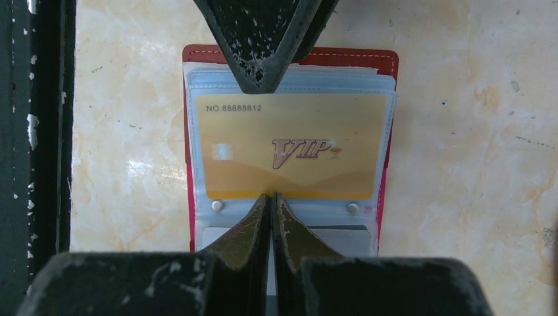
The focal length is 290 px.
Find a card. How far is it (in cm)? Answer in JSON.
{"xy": [291, 144], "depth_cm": 13.5}
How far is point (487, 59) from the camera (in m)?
0.14
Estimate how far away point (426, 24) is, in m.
0.14
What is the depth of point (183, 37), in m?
0.14
